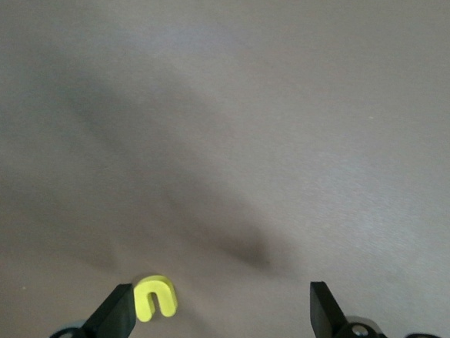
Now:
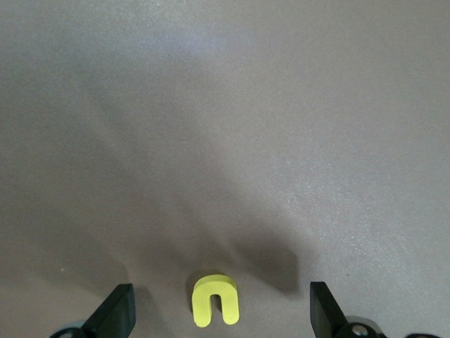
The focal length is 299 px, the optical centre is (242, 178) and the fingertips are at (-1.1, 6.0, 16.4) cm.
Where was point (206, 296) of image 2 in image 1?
[144, 294]
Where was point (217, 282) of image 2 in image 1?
[153, 282]
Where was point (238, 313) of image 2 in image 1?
[175, 306]
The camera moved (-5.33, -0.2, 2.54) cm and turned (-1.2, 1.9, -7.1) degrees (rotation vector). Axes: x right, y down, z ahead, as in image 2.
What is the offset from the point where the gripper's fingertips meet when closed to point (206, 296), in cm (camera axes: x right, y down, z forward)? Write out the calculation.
In image 1: (144, 294)
Lens distortion: small
With the camera's turn undone = (144, 294) rotated by (1.2, -1.9, 7.1) degrees = (120, 275)
Parallax in x = 120 - 206 = -86 px
Pixels from centre = 120 - 242 = -122 px
Depth = (focal length × move right - pixels from centre × move ahead) / parallax = (299 × (-5.33) - (-122) × 2.54) / (-86) = (-1593.67 - (-309.88)) / (-86) = -1283.79 / (-86) = 14.9 cm
Right of the camera = (x - centre x) × depth / focal length = (206 - 242) × 14.9 / 299 = -1.8 cm
Down from the camera = (y - centre y) × depth / focal length = (296 - 178) × 14.9 / 299 = 5.9 cm
From the fingertips = (right, down, depth) - fingertips = (-1.8, 5.9, 14.9) - (-1.1, 6.0, 16.4) = (-0.7, -0.1, -1.5) cm
Would the fingertips close on that exact spot? yes
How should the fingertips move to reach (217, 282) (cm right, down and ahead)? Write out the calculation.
In image 1: (153, 282)
Lens distortion: small
With the camera's turn undone = (153, 282) rotated by (1.2, -1.9, 7.1) degrees = (131, 264)
Parallax in x = 131 - 217 = -86 px
Pixels from centre = 131 - 242 = -111 px
Depth = (focal length × move right - pixels from centre × move ahead) / parallax = (299 × (-5.33) - (-111) × 2.54) / (-86) = (-1593.67 - (-281.94)) / (-86) = -1311.73 / (-86) = 15.3 cm
Right of the camera = (x - centre x) × depth / focal length = (217 - 242) × 15.3 / 299 = -1.3 cm
Down from the camera = (y - centre y) × depth / focal length = (282 - 178) × 15.3 / 299 = 5.3 cm
From the fingertips = (right, down, depth) - fingertips = (-1.3, 5.3, 15.3) - (-1.1, 6.0, 16.4) = (-0.2, -0.7, -1.1) cm
Would the fingertips close on that exact spot? yes
